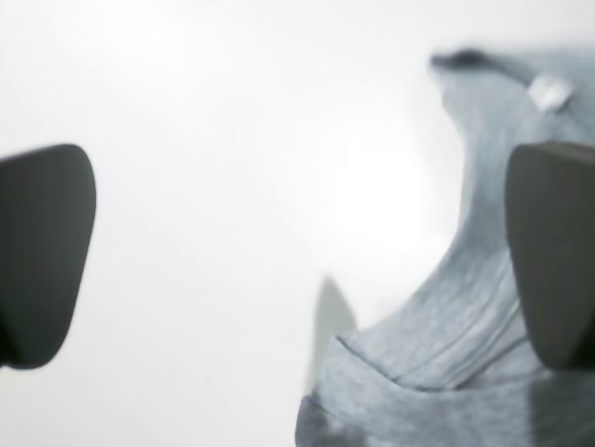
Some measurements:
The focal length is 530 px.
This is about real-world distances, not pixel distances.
### Next, the distance between pixel column 565, row 402 and pixel column 399, row 112.
12 cm

### Pixel column 119, row 201 or pixel column 442, row 225: which one is nearer the camera?
pixel column 442, row 225

### What's the depth of pixel column 399, row 112 in this frame?
22 cm

